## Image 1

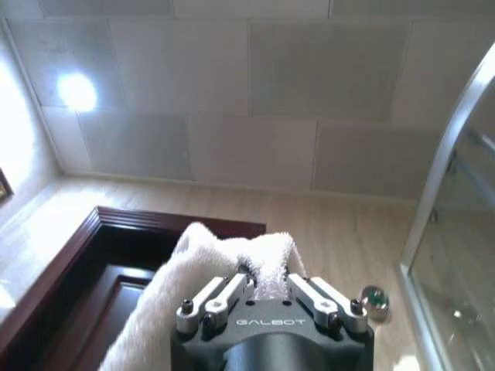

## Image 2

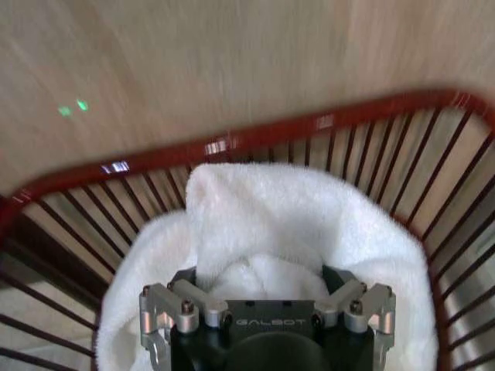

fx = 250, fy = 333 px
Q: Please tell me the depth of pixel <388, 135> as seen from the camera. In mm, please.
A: approximately 220 mm
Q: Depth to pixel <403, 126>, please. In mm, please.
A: approximately 218 mm
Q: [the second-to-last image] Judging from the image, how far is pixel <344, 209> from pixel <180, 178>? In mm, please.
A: approximately 842 mm
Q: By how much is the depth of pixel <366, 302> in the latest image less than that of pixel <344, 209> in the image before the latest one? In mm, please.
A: 1035 mm
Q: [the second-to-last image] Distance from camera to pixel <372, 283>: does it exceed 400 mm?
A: yes
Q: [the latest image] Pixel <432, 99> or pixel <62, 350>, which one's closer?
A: pixel <432, 99>
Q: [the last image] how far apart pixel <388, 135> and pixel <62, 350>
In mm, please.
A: approximately 342 mm
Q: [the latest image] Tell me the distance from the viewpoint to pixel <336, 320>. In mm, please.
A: approximately 128 mm
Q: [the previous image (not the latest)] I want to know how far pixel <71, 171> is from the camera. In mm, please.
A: approximately 1456 mm
